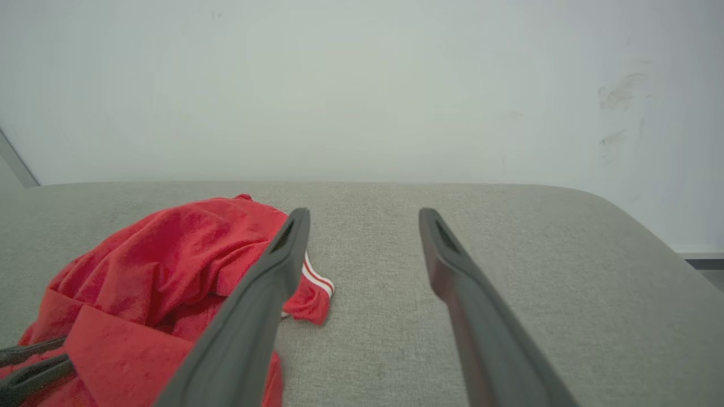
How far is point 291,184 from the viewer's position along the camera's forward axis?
444 millimetres

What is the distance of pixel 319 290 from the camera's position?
0.233 meters

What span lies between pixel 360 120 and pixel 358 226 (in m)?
0.286

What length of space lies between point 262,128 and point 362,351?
1.618 feet

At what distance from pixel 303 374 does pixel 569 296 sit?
9.27 inches

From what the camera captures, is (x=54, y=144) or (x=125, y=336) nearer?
(x=125, y=336)

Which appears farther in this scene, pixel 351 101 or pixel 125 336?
pixel 351 101

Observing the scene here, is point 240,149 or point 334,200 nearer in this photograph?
point 334,200

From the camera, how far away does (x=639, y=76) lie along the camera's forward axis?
0.466 metres

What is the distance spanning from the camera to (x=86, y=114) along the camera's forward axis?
586mm

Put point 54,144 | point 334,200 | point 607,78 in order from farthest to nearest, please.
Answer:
1. point 54,144
2. point 607,78
3. point 334,200

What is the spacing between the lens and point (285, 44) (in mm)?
486

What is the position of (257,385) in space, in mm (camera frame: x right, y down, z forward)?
(-24, 43, 62)

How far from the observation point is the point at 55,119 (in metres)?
0.598

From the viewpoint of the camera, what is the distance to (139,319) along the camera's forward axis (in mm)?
177

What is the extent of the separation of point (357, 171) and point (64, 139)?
2.314 feet

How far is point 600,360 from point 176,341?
29.9cm

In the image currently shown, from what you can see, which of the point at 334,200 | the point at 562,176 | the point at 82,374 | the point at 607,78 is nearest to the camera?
the point at 82,374

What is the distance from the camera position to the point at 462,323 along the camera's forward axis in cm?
7.1

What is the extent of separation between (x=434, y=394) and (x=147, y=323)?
20.4 centimetres

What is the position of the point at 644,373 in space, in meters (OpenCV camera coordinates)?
(0.207, 0.126, 0.186)

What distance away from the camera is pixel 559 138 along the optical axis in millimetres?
535

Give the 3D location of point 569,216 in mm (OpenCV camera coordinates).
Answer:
(268, 21, 346)
